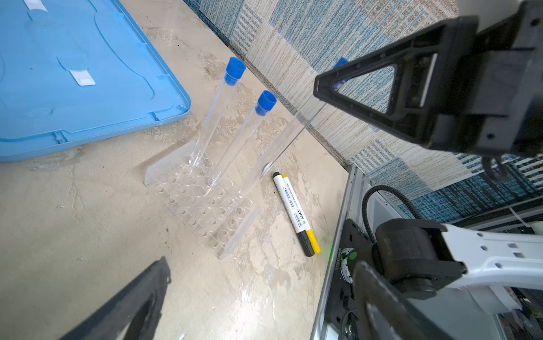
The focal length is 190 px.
Input: How far to the side of the end effector does the rack at (202, 203) lie?
1: 7.8 centimetres left
2: 7.8 centimetres right
Output: 1
Input: please estimate depth for the rack at (202, 203)
1: 44.1 centimetres
2: 26.6 centimetres
Output: 2
